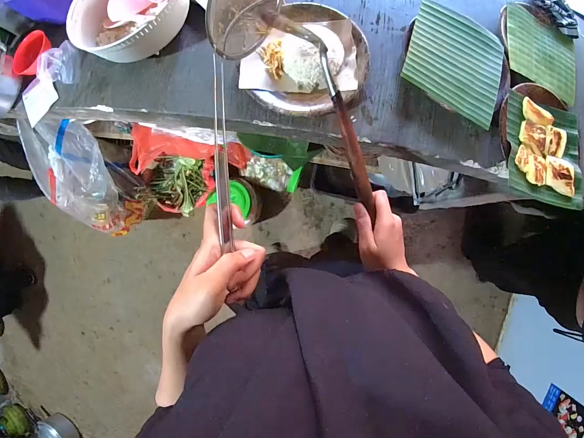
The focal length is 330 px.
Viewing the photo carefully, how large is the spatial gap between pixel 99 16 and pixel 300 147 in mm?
553

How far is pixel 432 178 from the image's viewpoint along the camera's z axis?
0.888 metres

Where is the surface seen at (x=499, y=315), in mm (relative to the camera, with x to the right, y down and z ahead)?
(1033, 483, 1326)

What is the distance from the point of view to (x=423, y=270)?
1426mm

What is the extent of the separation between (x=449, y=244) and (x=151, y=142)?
125.9cm

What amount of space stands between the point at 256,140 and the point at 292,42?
42.0 centimetres

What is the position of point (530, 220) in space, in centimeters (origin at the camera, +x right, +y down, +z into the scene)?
(93.1, 1.0, 102.4)

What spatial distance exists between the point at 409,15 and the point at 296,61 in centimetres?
22.6

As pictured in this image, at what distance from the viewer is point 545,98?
401mm

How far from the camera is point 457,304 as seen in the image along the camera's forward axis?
4.447 ft

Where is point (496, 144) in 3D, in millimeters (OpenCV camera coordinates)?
(328, -116, 435)

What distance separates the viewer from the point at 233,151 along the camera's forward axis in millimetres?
911

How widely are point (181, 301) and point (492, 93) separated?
503 mm

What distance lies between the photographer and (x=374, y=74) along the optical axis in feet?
1.468

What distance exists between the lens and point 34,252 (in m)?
1.464

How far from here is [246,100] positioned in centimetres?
46.2

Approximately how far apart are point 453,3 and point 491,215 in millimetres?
969

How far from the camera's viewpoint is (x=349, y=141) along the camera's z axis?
0.375m
